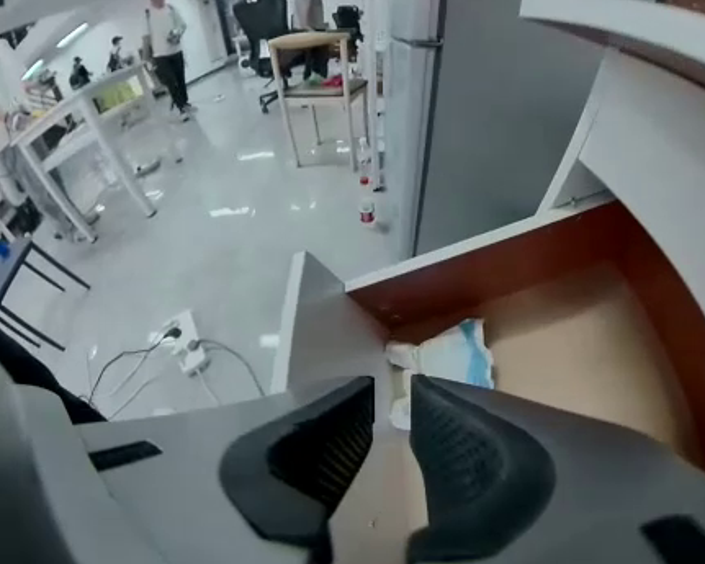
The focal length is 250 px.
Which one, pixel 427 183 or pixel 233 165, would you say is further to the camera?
pixel 233 165

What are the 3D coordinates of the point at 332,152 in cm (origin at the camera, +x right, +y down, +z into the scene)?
(-15.0, -86.5, 153.5)

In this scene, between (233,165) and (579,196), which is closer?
(579,196)

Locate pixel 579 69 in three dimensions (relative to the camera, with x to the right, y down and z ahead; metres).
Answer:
(0.503, -0.474, 0.291)

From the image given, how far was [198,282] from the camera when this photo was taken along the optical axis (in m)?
1.025

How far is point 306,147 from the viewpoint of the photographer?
1.605 metres

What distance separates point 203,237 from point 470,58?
4.312 ft

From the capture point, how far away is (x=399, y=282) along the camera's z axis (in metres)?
0.256

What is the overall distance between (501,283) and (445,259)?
0.316ft

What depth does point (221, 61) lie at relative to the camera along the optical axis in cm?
402.8

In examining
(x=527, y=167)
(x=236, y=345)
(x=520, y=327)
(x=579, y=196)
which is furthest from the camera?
(x=236, y=345)

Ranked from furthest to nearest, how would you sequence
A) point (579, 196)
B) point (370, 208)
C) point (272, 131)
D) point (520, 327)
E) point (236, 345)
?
point (272, 131)
point (370, 208)
point (236, 345)
point (520, 327)
point (579, 196)

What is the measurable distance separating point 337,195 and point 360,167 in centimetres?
29.6

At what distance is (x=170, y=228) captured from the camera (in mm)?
1250

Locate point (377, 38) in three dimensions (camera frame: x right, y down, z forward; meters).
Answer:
(0.061, -0.910, 0.668)

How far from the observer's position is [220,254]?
3.616 feet

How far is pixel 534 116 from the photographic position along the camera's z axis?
1.353ft

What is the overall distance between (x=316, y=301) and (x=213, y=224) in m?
1.261

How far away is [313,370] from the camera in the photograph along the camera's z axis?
19.7 centimetres

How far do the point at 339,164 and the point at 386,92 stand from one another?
30.33 inches

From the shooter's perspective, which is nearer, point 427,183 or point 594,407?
point 594,407

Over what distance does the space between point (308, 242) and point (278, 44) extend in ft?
3.007

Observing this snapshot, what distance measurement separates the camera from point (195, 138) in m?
1.976
